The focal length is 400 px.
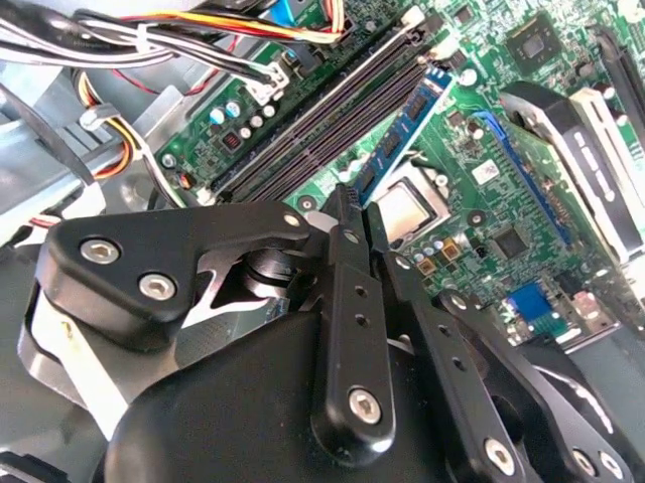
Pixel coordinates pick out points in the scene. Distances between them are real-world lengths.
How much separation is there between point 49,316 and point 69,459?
0.586ft

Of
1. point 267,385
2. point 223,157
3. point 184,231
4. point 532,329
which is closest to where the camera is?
point 267,385

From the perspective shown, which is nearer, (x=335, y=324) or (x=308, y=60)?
(x=335, y=324)

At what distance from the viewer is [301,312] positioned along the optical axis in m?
0.091

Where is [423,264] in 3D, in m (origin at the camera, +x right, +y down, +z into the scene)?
(0.066, 0.017, 0.259)

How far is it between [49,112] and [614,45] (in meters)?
0.276

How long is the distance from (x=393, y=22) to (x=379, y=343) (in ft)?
0.559

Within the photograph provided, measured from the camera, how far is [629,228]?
172 millimetres

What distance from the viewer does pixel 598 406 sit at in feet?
0.620

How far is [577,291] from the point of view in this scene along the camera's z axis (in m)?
0.253

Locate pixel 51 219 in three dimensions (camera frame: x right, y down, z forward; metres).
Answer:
(-0.134, -0.009, 0.197)

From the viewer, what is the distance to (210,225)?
0.320 ft

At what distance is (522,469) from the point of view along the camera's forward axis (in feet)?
0.217

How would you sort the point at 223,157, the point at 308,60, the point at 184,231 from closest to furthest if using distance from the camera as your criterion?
the point at 184,231 → the point at 308,60 → the point at 223,157

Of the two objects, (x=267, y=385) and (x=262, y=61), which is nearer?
(x=267, y=385)

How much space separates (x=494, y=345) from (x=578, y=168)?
0.315 feet

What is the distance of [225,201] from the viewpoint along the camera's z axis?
234 mm

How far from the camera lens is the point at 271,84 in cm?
19.0

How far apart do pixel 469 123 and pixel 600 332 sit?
153 mm

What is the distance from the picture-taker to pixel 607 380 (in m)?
0.219

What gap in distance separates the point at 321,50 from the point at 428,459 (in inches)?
7.30

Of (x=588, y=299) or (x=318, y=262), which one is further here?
(x=588, y=299)

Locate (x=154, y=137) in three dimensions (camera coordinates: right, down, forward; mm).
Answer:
(-99, -60, 236)
